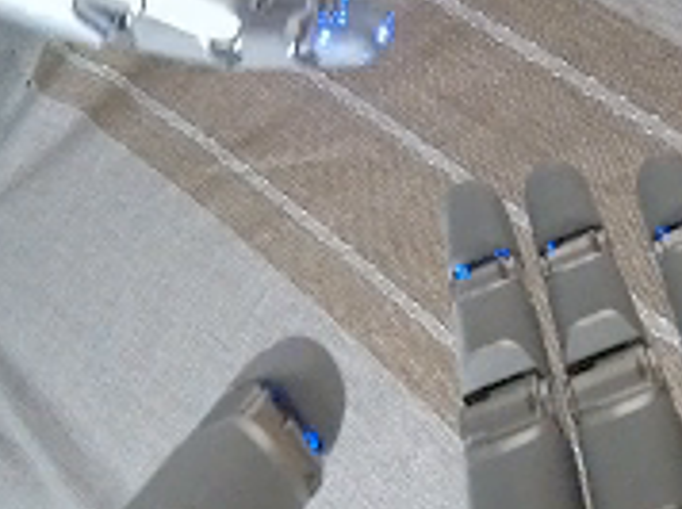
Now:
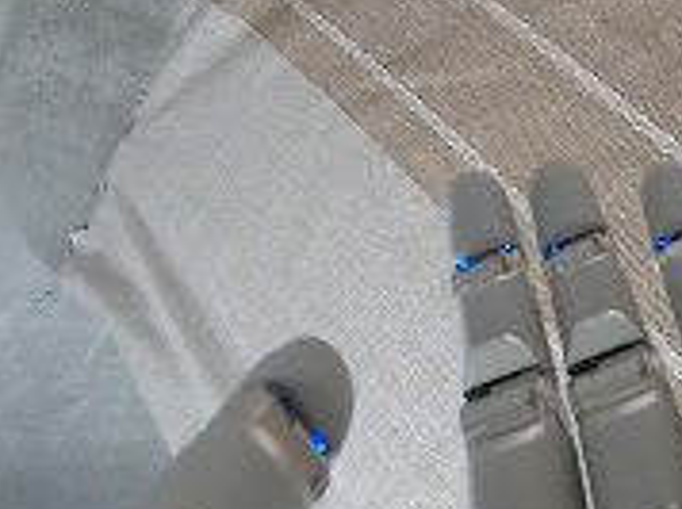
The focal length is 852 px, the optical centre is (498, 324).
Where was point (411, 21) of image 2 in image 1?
[253, 103]
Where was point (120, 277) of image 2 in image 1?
out of view
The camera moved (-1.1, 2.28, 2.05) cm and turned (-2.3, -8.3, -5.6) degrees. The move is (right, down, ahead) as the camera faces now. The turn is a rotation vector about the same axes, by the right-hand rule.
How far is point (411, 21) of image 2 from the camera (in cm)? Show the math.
In image 1: (253, 103)
Lens distortion: small, but non-square pixels can throw off triangulation
Estimated depth ~ 81.7 cm
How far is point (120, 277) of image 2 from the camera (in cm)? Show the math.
In image 1: out of view, so can't triangulate
Estimated depth ~ 110.0 cm
